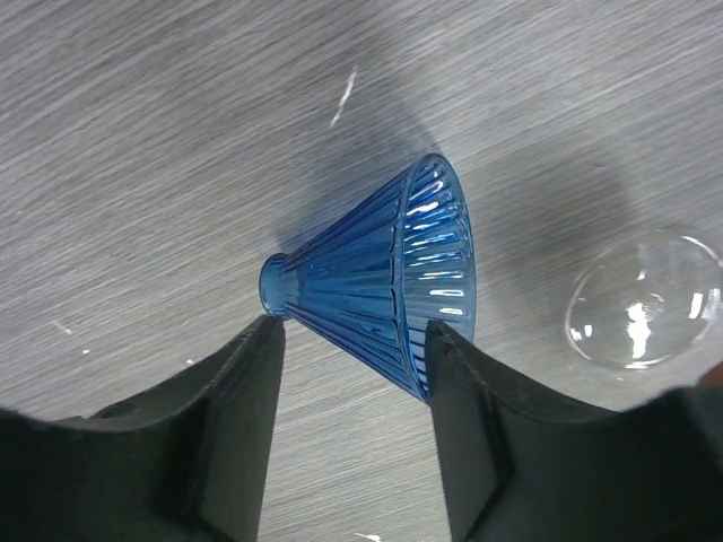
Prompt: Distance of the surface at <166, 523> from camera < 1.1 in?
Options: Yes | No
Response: No

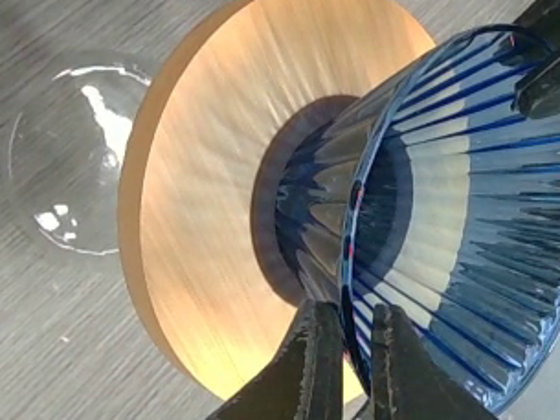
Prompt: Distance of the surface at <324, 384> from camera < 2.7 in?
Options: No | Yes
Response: No

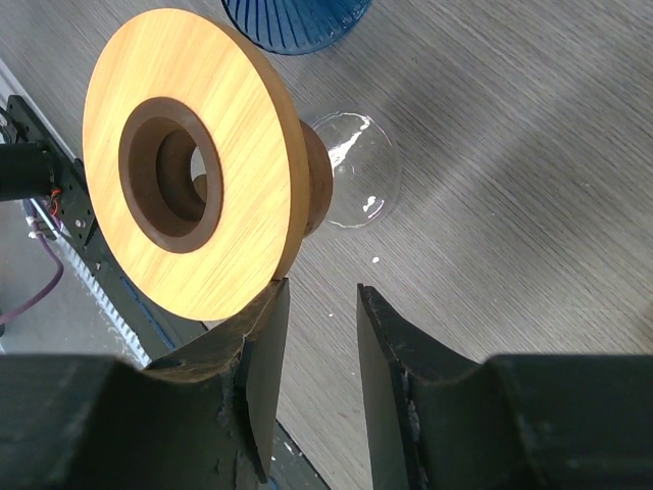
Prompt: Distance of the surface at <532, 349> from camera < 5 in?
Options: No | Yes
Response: No

